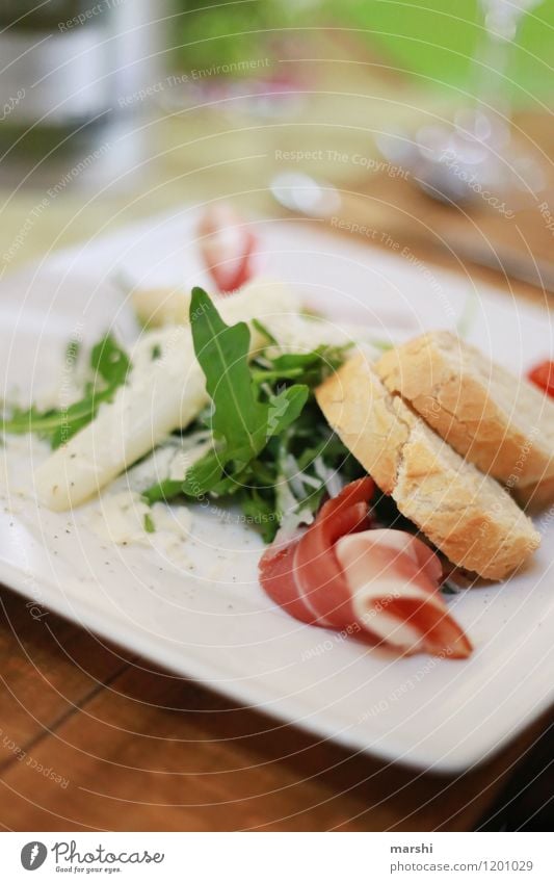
How far does the green salad leaf located at (262, 425) lie from the point of view of this shot? Use centimetres.
Answer:
38.0 centimeters
Before the grasp: does the white asparagus spear located at (148, 406) fit within a 4 centimeters grip aperture? Answer yes or no.
Answer:
yes
depth of the sliced baguette located at (426, 474)
Use centimetres.
Answer:
36.9 centimeters
